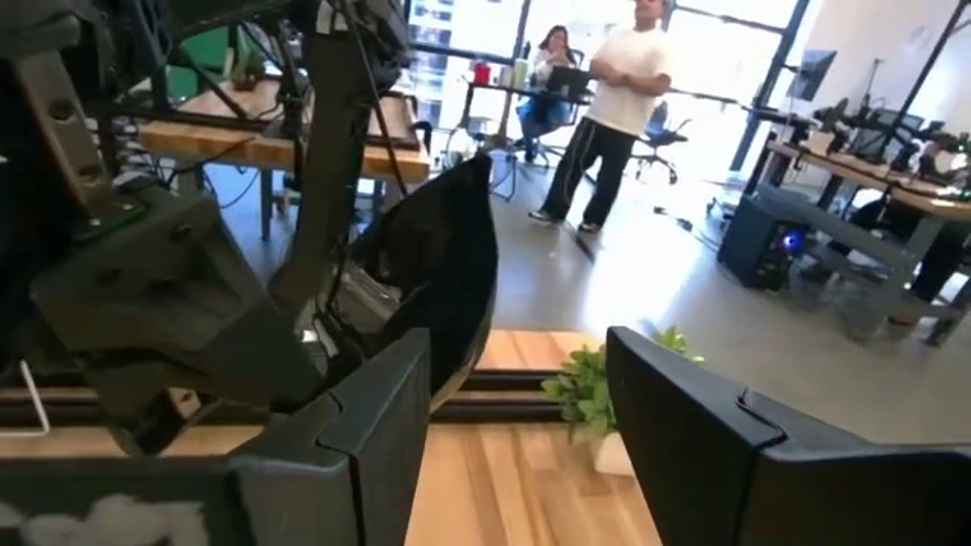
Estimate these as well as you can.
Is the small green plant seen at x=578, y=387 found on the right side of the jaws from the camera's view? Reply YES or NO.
YES
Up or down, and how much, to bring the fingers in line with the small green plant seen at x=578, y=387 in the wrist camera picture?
Down by 23.8 cm
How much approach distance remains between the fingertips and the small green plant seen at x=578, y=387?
33.8 cm
